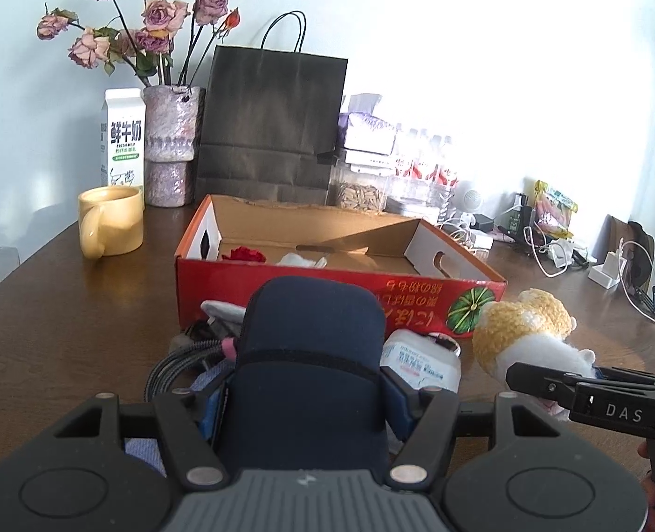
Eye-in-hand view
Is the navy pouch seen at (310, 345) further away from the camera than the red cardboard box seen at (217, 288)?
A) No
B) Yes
A

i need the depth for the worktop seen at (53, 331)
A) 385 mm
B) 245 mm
B

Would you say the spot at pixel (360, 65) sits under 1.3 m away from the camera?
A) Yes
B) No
A

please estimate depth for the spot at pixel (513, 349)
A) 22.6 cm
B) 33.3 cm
A

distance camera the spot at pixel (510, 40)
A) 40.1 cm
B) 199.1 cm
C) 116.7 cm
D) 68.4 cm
D

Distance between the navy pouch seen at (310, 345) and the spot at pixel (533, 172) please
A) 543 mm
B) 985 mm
B

